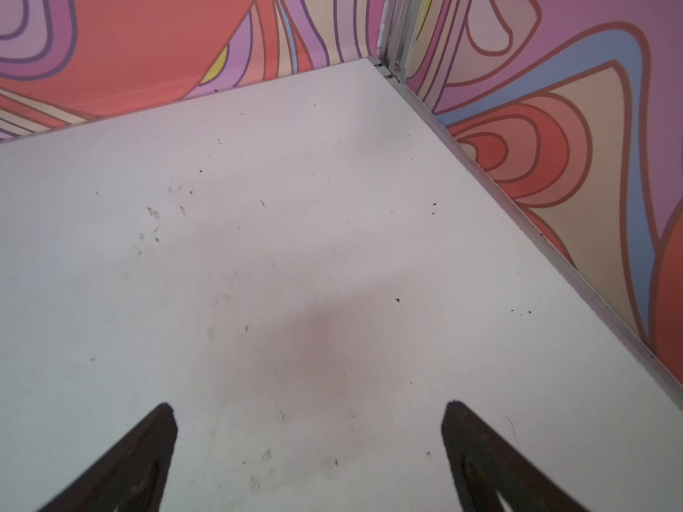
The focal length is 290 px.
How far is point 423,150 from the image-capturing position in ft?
1.033

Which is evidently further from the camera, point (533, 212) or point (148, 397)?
point (533, 212)

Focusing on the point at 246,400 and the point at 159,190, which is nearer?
the point at 246,400

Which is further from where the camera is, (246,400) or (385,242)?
(385,242)

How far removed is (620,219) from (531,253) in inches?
3.02

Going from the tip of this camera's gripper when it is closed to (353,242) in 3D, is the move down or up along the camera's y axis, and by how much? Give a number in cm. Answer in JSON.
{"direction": "up", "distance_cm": 6.0}

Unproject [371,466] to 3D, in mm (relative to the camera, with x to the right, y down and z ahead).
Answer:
(16, 117, 174)

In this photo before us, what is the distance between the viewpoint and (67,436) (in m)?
0.159

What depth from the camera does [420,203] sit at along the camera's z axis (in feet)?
0.914

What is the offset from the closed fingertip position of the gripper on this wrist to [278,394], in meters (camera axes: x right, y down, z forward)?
(-0.030, 0.036, 0.092)

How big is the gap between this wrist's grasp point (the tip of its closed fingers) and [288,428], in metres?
0.101

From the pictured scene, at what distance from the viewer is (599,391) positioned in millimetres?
212

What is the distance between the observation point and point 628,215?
263 millimetres

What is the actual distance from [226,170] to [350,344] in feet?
0.655

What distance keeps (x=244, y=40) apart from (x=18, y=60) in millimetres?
240

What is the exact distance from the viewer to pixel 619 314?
0.291 m

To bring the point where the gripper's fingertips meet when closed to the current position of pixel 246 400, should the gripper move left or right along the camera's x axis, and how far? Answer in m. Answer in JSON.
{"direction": "left", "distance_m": 0.049}

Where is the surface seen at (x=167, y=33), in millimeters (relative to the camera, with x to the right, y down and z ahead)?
(-199, -237, 302)

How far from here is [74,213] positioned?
9.31 inches

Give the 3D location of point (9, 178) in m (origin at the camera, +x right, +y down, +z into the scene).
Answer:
(-0.335, -0.074, 0.248)

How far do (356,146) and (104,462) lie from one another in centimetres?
30.2

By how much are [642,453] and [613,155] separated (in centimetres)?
20.0

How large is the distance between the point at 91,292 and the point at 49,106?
257mm

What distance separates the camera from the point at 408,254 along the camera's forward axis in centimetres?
25.0

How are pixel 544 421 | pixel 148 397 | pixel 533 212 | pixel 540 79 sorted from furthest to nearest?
1. pixel 533 212
2. pixel 540 79
3. pixel 544 421
4. pixel 148 397

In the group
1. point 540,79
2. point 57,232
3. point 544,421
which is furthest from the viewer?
point 540,79

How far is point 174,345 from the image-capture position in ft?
0.632
